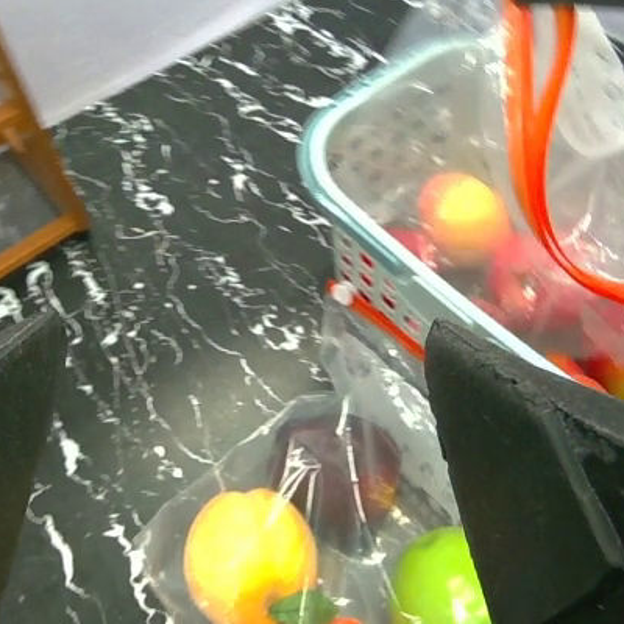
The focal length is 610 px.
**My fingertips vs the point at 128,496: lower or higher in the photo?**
higher

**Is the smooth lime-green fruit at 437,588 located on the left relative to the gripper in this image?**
no

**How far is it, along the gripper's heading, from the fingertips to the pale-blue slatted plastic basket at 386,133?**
26.9 centimetres

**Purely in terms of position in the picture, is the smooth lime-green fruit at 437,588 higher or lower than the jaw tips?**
lower

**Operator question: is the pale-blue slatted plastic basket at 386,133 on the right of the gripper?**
yes

